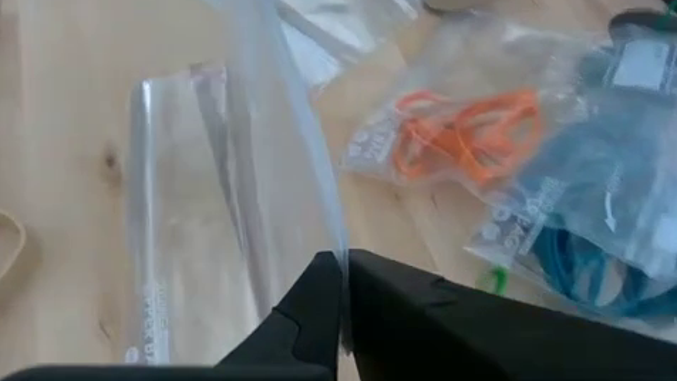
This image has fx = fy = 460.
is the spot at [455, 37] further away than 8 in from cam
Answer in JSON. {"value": true}
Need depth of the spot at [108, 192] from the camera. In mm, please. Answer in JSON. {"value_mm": 214}
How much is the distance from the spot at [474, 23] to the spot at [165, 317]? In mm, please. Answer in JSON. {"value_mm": 273}
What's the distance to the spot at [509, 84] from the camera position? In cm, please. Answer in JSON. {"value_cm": 29.9}
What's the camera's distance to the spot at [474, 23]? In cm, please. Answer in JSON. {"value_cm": 32.5}
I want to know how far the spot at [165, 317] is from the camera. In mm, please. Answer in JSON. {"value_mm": 190}
